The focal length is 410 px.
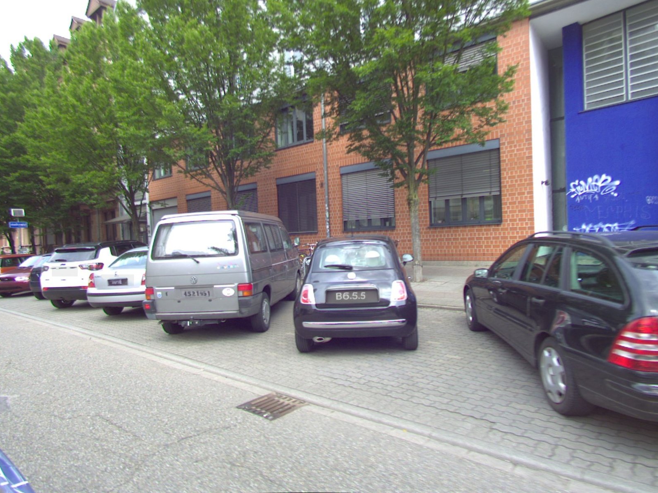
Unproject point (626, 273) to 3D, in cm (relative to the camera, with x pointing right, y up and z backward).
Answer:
(198, -17, -282)

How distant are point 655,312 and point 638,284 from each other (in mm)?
260

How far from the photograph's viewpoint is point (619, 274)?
9.22ft

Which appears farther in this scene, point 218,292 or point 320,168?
point 320,168

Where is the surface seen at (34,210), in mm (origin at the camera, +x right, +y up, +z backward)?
(-19061, 2256, -25767)

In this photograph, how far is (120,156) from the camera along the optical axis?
19.9 meters

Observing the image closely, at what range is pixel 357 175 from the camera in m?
15.8

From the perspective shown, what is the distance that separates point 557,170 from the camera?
14.1m

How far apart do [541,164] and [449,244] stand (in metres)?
3.61

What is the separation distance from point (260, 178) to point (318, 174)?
3.43 m

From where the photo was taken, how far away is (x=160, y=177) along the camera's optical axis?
81.5ft

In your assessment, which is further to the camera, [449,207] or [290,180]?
[290,180]

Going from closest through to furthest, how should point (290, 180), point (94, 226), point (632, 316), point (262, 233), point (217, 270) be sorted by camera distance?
point (632, 316), point (217, 270), point (262, 233), point (290, 180), point (94, 226)

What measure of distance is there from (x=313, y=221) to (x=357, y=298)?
12.3 metres

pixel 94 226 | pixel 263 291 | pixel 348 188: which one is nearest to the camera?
pixel 263 291

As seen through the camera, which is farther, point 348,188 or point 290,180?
point 290,180

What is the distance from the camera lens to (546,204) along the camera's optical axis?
44.0ft

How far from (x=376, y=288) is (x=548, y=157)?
1156 centimetres

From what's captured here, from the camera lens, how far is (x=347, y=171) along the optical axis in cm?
1599

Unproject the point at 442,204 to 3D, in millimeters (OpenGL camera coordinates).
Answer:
(3880, 1385, -14211)

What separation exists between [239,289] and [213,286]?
0.39 meters

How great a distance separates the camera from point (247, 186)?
1958 centimetres

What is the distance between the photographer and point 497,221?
1284 centimetres
